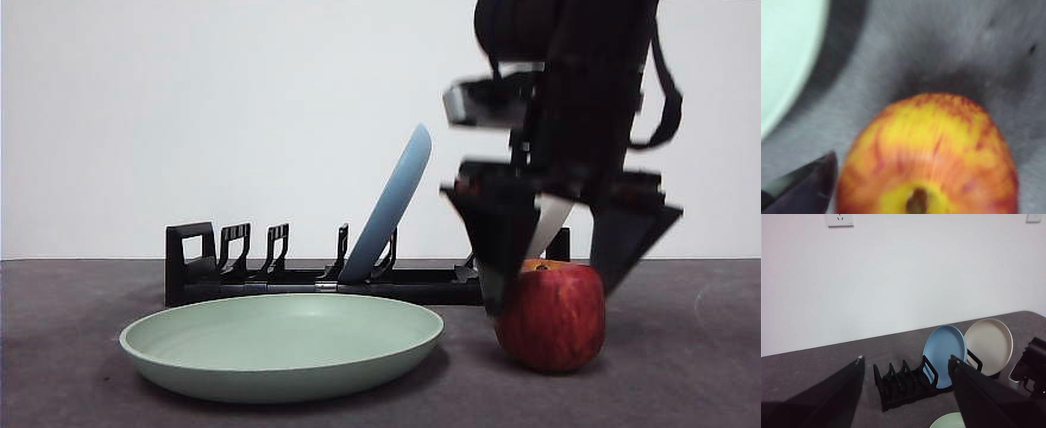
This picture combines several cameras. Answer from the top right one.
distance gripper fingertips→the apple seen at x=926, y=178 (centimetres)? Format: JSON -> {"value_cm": 3.2}
